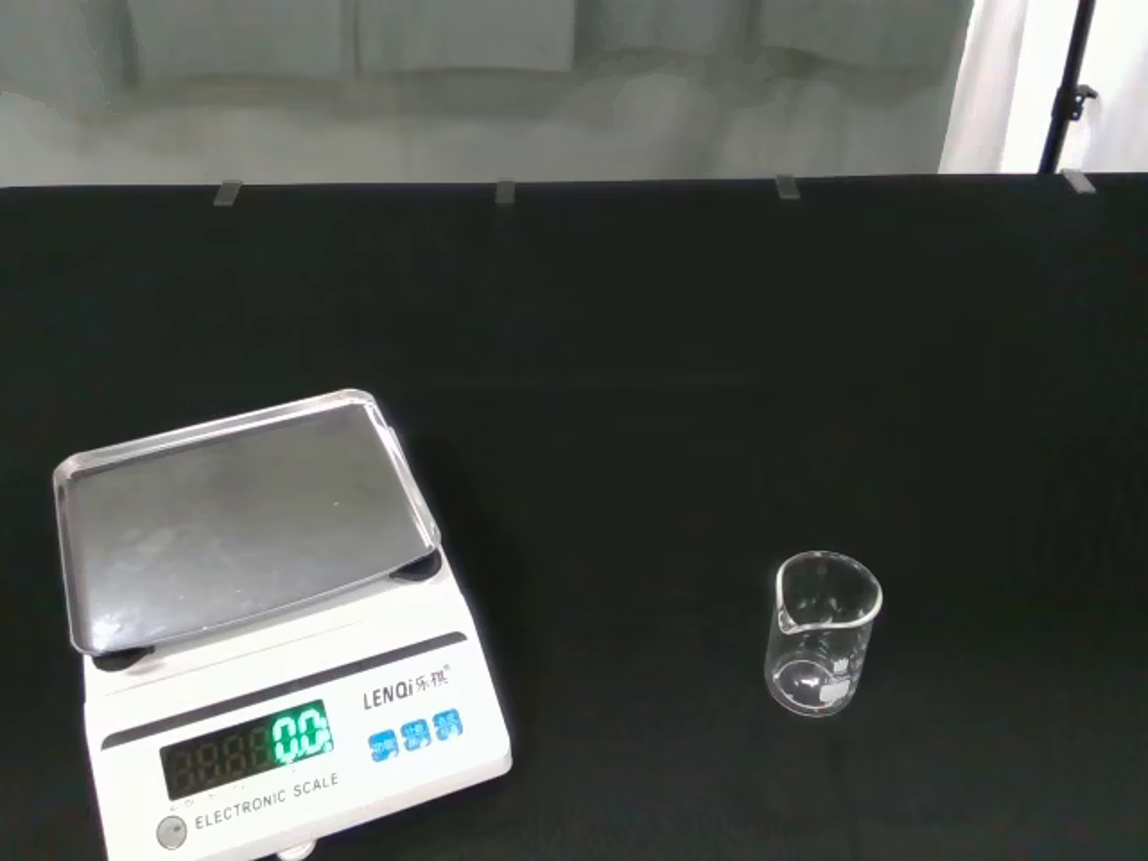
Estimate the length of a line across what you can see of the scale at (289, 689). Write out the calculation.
Real span ~ 18.3 cm
Opposite edges: (85, 680), (459, 592)
Span in pixels = sqrt((459 - 85)**2 + (680 - 592)**2) = 384 px
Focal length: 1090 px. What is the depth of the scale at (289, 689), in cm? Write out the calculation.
Depth = focal length * real span / span in pixels = 1090 * 18.3 / 384 = 51.9 cm
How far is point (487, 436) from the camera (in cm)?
76.0
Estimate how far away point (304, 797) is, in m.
0.516
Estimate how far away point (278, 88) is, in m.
1.128
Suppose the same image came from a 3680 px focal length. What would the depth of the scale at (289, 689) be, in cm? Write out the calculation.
Depth = focal length * real span / span in pixels = 3680 * 18.3 / 384 = 175.4 cm
